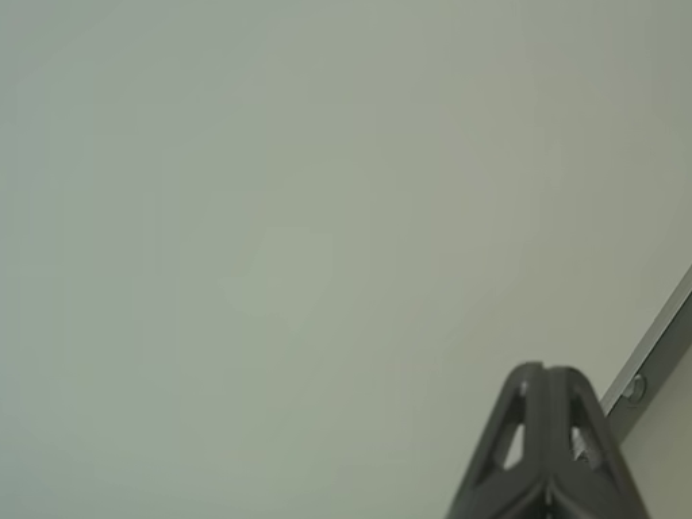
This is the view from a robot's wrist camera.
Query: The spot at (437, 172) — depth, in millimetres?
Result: 626 mm
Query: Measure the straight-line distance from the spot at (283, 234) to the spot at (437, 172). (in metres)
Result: 0.156 m
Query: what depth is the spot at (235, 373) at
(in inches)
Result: 28.9 in
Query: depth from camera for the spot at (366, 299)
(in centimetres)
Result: 68.9 cm
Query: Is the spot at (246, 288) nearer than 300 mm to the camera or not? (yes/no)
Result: no
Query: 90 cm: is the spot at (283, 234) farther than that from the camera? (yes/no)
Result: no
